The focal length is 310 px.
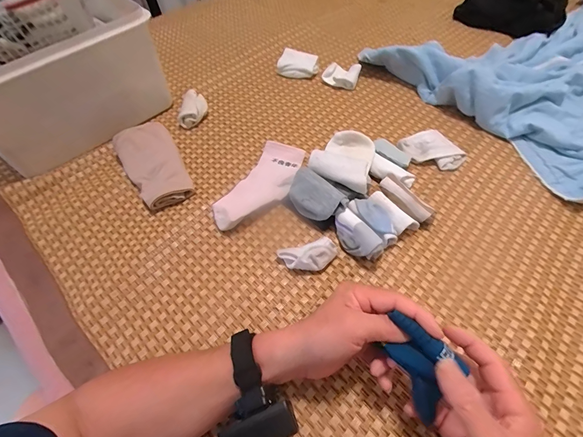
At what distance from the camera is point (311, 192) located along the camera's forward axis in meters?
0.475

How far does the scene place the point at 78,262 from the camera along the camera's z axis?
0.476 m

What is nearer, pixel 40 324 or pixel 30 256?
pixel 40 324

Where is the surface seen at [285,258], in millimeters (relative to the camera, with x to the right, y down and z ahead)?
(-8, 56, 441)

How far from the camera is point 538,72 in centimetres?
65.8

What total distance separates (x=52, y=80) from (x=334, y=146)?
46.3 centimetres

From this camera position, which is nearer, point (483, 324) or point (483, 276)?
point (483, 324)

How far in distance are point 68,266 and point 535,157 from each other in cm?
79.5

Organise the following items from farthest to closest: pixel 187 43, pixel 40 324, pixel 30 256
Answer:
pixel 187 43 > pixel 30 256 > pixel 40 324

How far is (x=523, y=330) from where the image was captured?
0.388 m

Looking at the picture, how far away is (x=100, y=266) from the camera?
0.469m

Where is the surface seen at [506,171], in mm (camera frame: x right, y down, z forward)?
(376, -81, 550)

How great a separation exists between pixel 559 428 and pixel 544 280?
180mm

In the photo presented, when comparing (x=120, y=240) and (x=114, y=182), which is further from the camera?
(x=114, y=182)

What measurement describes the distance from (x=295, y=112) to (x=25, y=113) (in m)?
0.468

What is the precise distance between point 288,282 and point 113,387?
0.747 feet

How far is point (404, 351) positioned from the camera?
0.303 m

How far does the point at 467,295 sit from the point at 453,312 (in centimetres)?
3.5

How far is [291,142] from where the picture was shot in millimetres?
618

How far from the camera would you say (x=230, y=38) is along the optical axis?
2.841 feet

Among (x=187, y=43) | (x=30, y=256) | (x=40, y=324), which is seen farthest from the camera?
(x=187, y=43)

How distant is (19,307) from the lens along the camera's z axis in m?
0.471

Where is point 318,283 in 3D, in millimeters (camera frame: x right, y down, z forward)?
(37, 90, 435)
